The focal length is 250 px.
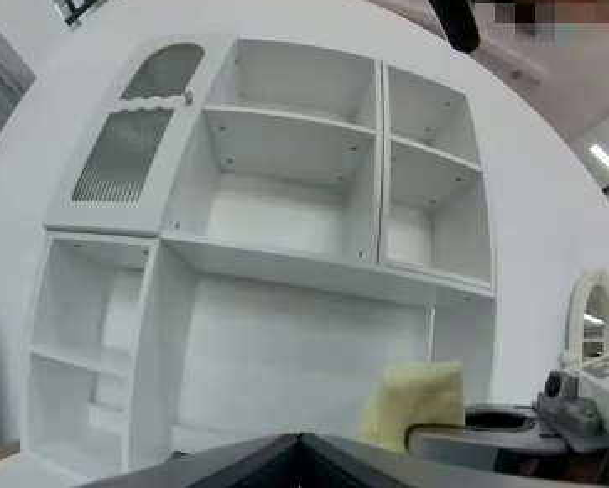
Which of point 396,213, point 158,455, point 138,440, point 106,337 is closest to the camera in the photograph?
point 138,440

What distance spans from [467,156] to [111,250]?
920 mm

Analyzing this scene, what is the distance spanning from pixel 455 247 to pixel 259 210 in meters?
0.551

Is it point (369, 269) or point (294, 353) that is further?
point (294, 353)

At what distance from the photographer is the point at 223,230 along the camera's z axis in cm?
70.6

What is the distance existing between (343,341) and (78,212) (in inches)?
27.65

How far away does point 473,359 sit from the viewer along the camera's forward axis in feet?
1.566

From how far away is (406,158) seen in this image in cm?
61.3

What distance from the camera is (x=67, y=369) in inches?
16.09

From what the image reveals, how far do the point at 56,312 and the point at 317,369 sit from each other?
2.172 feet

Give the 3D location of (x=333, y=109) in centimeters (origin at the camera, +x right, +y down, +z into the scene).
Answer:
(9.9, -47.1, 88.1)

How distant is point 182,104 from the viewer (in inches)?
20.99

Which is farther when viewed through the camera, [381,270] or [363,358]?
[363,358]

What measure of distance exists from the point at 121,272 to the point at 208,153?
16.41 inches

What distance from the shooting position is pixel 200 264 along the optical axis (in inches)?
22.93

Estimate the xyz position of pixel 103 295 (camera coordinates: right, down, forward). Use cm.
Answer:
(-56.0, 11.5, 57.9)

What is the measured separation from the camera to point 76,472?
24.7cm

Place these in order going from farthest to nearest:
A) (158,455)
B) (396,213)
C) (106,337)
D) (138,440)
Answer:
(396,213) → (106,337) → (158,455) → (138,440)

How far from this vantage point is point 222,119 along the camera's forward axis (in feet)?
1.894

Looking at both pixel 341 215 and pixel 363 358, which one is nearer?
pixel 363 358

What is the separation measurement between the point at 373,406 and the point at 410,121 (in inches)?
36.84

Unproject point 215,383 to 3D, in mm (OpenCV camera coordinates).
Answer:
(-237, 358, 569)

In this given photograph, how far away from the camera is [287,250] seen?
44.5cm
